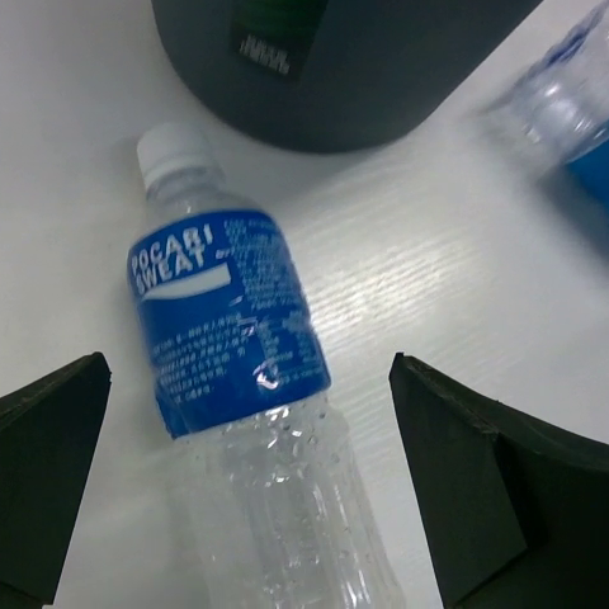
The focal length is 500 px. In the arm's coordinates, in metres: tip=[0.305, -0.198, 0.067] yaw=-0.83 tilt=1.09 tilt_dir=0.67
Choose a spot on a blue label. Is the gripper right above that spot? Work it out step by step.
Blue label: at (232, 343)
Spot straight below the gripper: (246, 367)
Offset right in the picture ≈ -0.004 m
Offset up in the picture ≈ 0.008 m
Picture right, in the arm's axes = (cos(yaw), sin(yaw)) = (cos(-0.83), sin(-0.83)) = (0.675, -0.738)
Picture up, in the arm's axes = (-sin(yaw), cos(yaw)) = (0.738, 0.675)
Move = offset right × picture right + offset up × picture up = -0.004 × (0.675, -0.738) + 0.008 × (0.738, 0.675) = (0.003, 0.008) m
New position = tip + move = (0.305, -0.198) + (0.003, 0.008) = (0.308, -0.190) m
Distance to move = √(0.003² + 0.008²) = 0.009 m
Lined up (within 0.02 m)? 0.009 < 0.02, so yes
